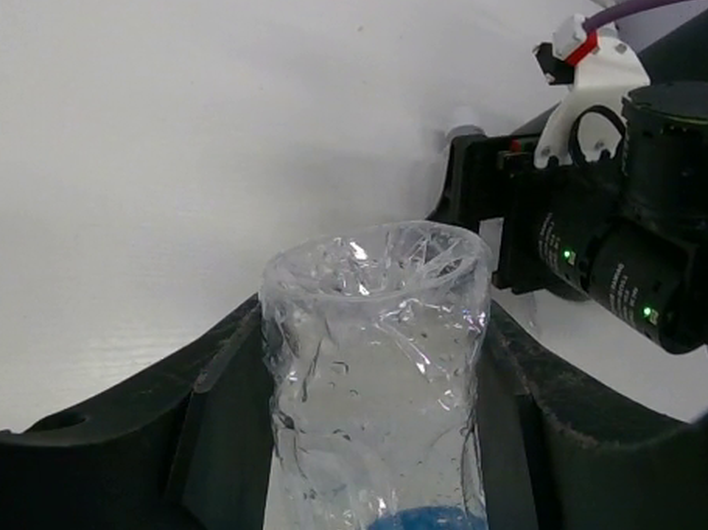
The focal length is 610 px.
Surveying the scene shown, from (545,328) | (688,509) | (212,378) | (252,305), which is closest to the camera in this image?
(688,509)

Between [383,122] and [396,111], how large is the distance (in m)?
0.021

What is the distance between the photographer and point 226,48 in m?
0.405

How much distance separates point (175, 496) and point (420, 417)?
83 millimetres

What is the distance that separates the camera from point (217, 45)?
0.401 meters

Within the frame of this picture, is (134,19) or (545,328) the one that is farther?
(545,328)

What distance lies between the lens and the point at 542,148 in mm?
327

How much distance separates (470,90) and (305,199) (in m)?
0.239

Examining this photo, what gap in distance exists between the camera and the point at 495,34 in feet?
2.022

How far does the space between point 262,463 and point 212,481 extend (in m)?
0.031

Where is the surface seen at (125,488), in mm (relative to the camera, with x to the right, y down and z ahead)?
(-23, 22, 64)

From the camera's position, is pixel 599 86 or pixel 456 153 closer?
pixel 599 86

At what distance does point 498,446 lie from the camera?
99 mm

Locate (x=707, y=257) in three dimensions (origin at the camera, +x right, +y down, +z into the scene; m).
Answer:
(0.152, -0.003, 0.250)

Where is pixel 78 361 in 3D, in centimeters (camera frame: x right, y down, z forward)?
(-12.9, 4.5, 29.7)

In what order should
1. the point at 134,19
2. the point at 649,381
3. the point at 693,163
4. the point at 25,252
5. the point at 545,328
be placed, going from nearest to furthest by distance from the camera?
the point at 693,163 < the point at 25,252 < the point at 134,19 < the point at 545,328 < the point at 649,381

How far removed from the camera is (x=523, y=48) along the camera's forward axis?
64.5 cm

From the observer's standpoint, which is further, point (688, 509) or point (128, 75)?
point (128, 75)

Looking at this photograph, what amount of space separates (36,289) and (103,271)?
3.1cm

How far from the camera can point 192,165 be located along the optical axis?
0.364 meters

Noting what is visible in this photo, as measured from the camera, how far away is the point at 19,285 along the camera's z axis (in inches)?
11.53

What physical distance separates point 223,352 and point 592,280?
23.4 cm

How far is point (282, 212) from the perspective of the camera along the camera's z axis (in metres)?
0.391
